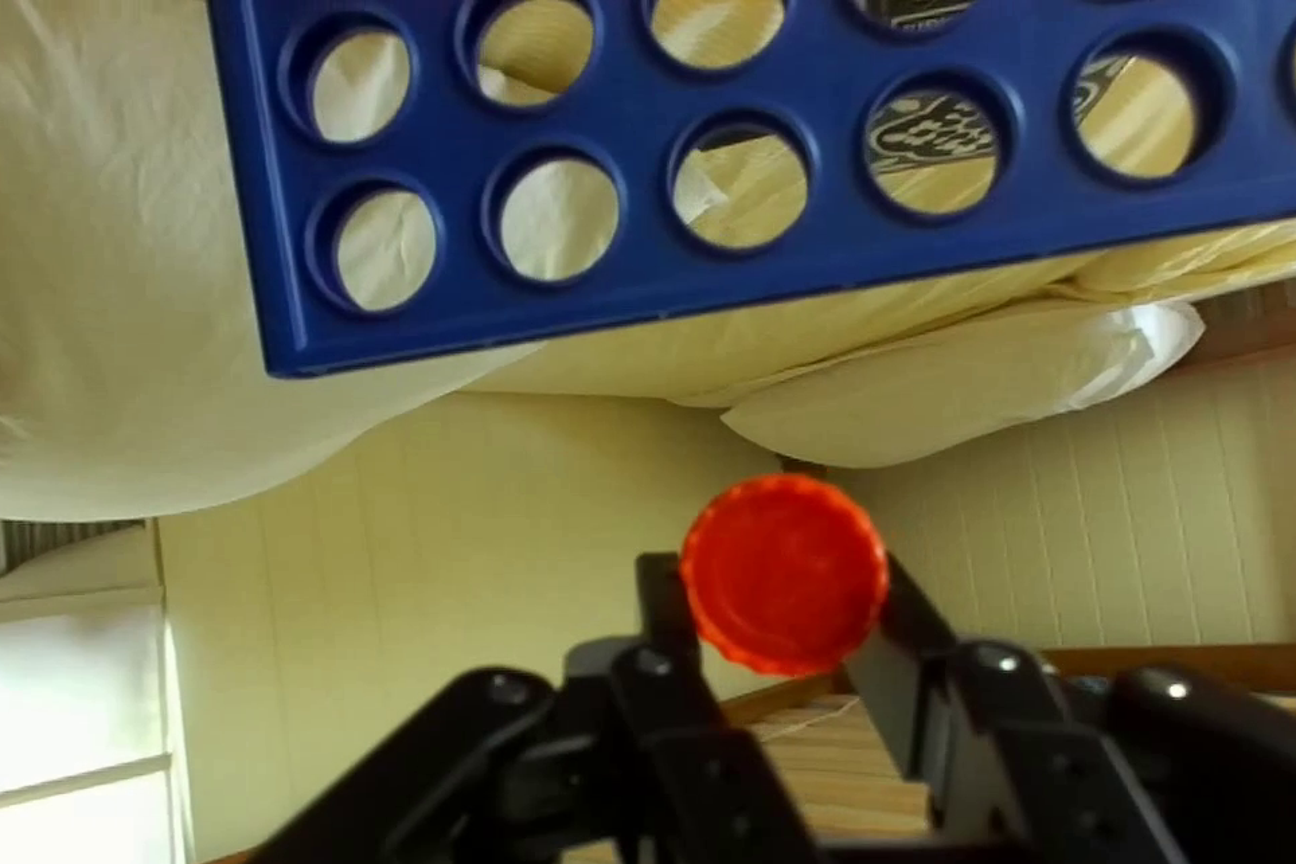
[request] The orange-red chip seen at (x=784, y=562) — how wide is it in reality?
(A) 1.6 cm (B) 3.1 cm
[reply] B
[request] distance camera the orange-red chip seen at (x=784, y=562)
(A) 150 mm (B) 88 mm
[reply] A
